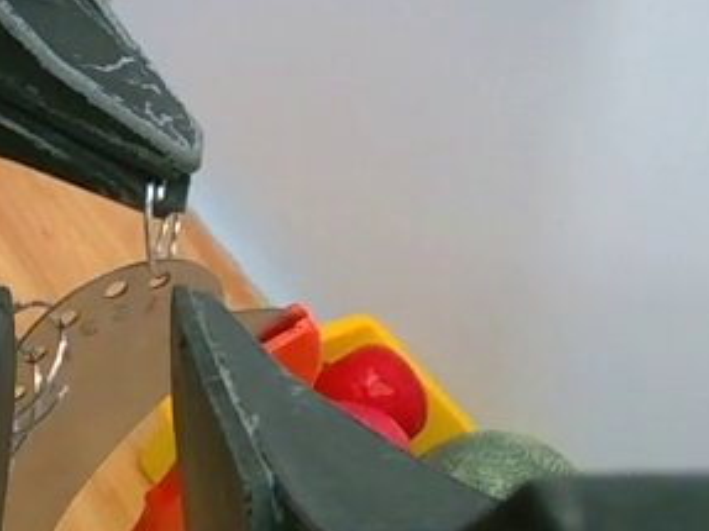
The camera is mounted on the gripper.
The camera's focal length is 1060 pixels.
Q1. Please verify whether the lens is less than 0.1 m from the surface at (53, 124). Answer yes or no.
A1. no

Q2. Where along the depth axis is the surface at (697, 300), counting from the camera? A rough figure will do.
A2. 0.72 m

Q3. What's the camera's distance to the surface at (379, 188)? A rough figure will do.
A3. 0.82 m

